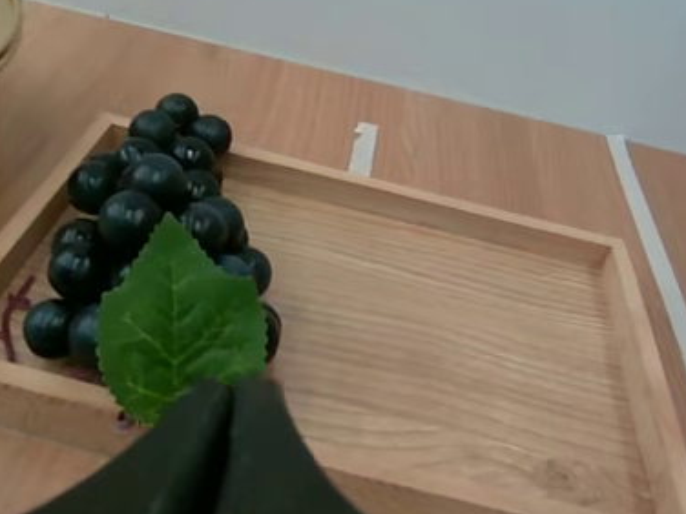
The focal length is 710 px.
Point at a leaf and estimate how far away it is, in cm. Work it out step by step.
Position in the image: (181, 323)
Endpoints: (120, 405), (228, 275)
Size in the image = sqrt((228 - 120)^2 + (405 - 275)^2) = 169 px
Actual size ≈ 4.9 cm
Depth = focal length * actual size / size in the image = 710 * 4.9 / 169 = 20.6 cm
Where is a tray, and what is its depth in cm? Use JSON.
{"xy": [466, 369], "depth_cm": 27.8}
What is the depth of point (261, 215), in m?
0.329
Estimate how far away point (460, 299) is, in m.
0.309
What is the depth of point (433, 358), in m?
0.281
